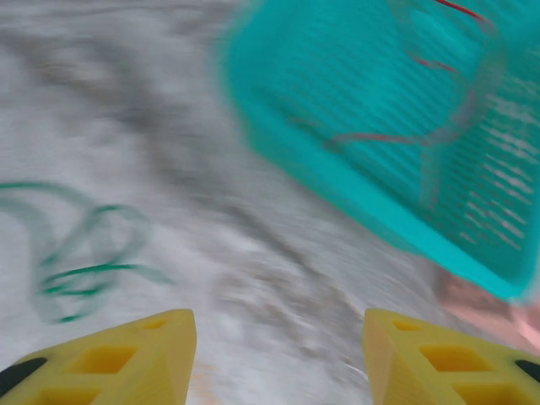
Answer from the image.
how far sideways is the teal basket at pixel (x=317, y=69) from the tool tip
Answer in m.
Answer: Probably 0.038 m right.
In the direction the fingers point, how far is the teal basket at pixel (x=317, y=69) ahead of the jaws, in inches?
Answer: 10.9 in more.
